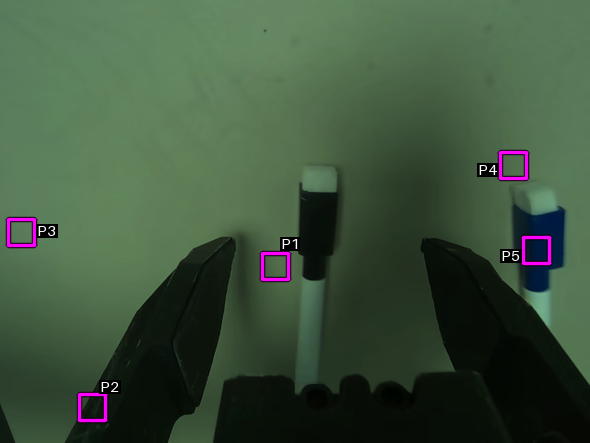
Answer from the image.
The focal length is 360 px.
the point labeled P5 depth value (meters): 0.13
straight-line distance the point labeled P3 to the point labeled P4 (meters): 0.17
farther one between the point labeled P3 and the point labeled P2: point labeled P3
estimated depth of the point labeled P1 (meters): 0.14
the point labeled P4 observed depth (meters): 0.12
